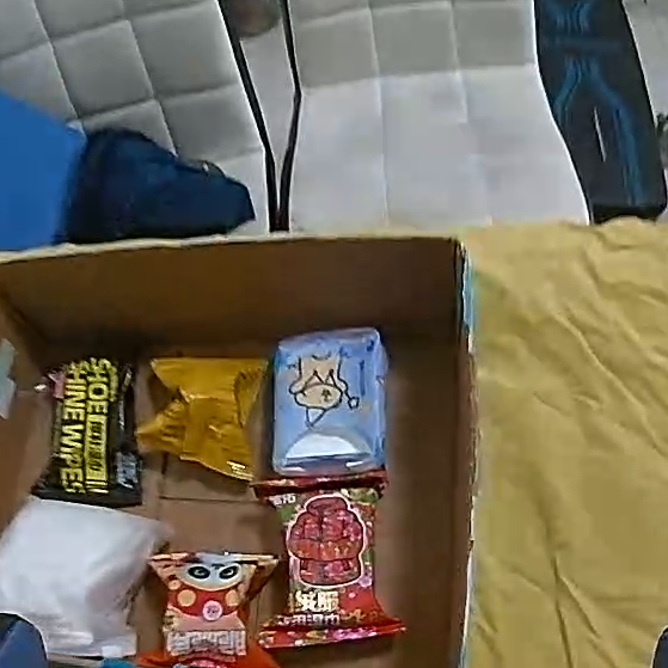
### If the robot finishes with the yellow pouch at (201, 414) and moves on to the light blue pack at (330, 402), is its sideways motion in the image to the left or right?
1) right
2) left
1

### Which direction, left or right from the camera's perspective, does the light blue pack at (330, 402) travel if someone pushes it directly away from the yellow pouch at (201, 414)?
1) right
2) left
1

